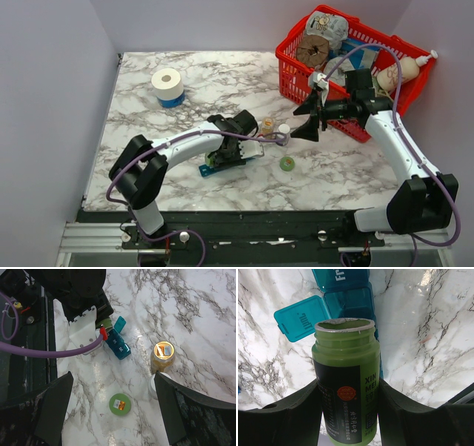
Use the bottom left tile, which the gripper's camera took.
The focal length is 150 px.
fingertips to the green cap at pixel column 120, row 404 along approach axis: 5 centimeters
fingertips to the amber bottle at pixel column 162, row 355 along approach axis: 9 centimeters
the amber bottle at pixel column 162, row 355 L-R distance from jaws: Right by 9 centimeters
